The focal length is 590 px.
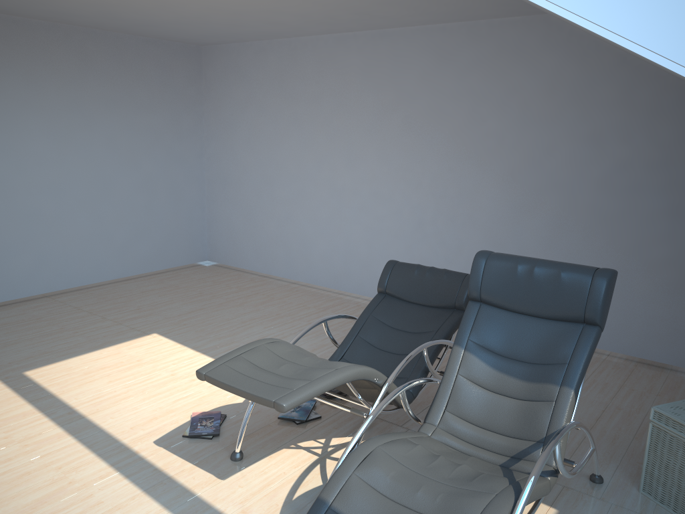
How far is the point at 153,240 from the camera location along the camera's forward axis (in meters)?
7.66

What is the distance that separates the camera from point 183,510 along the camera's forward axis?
9.87 ft

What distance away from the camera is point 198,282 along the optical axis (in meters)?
7.38

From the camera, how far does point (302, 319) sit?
19.9 ft

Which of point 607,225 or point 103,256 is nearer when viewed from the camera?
point 607,225

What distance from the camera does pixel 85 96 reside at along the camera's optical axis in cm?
665

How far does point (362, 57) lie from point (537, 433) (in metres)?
4.68

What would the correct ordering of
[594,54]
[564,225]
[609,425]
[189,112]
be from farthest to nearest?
[189,112]
[564,225]
[594,54]
[609,425]

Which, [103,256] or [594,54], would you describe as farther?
[103,256]

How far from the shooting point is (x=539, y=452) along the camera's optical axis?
2781 millimetres

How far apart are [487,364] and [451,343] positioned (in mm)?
691

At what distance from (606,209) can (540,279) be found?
7.89ft

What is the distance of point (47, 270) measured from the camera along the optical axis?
21.7 ft

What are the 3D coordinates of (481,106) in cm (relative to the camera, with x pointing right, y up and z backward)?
(133, 144, -565)

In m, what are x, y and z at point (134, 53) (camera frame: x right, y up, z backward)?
(-2.47, 2.42, -7.06)

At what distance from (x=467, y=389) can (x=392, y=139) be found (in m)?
3.74

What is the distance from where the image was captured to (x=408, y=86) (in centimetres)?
609

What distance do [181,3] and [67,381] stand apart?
10.7 ft

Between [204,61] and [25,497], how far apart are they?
20.1 feet

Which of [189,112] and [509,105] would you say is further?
[189,112]

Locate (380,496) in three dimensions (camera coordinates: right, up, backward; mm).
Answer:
(153, -956, -2364)

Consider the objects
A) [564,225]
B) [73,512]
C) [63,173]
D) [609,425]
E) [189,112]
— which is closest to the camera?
[73,512]

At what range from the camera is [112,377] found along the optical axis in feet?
15.0
